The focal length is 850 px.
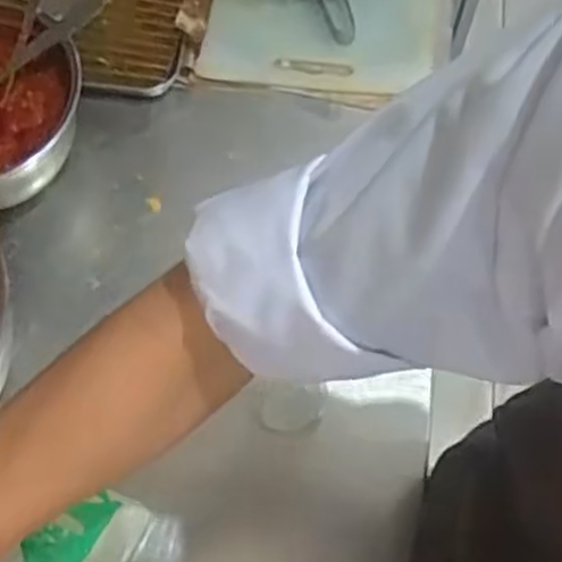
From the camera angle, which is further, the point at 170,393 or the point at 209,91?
the point at 209,91

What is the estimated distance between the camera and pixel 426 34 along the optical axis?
0.842 meters

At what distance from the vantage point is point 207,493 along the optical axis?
2.464 ft

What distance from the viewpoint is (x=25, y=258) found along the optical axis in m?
0.756

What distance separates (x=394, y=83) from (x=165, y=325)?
49.7 centimetres

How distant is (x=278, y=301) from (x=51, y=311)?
428 millimetres

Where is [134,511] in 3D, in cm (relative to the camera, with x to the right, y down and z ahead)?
(-11.1, 17.3, 62.8)

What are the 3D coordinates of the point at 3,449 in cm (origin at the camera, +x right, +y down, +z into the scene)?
(-14.3, 8.6, 42.7)

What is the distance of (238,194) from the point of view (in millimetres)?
371

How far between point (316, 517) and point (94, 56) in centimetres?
48.1

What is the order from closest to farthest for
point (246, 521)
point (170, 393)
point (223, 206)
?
point (223, 206), point (170, 393), point (246, 521)

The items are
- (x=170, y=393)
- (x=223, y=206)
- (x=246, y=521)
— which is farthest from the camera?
(x=246, y=521)

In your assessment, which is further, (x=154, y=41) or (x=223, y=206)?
(x=154, y=41)

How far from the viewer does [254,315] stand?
0.339 m

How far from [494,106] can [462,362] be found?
11.0 centimetres

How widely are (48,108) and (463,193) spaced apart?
1.847ft

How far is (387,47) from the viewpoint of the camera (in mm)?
835

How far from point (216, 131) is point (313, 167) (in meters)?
0.466

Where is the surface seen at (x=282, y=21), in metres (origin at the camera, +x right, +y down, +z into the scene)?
(-0.001, -0.253, 0.837)

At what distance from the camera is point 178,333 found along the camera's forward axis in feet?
1.308

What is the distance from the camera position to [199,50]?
80.1cm

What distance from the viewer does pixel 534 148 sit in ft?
0.761
